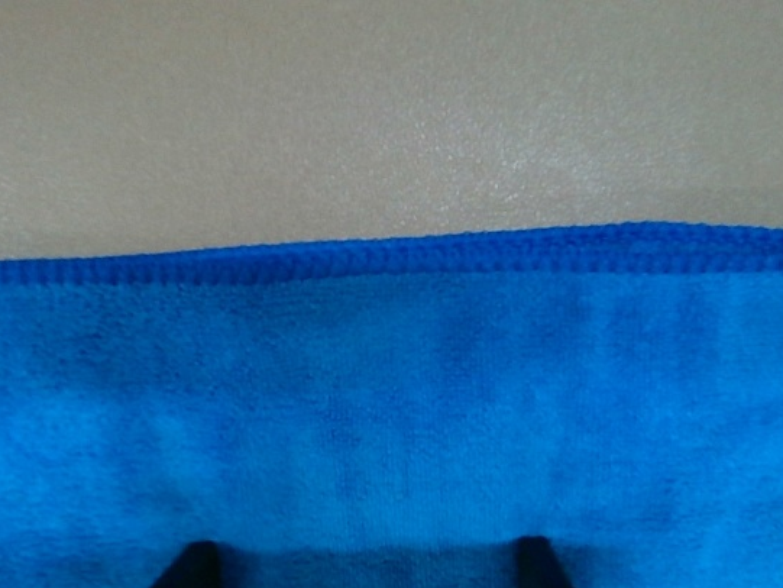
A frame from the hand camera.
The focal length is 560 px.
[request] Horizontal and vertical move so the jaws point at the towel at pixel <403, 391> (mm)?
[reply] 10 millimetres right, 53 millimetres up.
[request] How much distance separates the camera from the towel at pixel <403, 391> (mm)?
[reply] 135 millimetres.
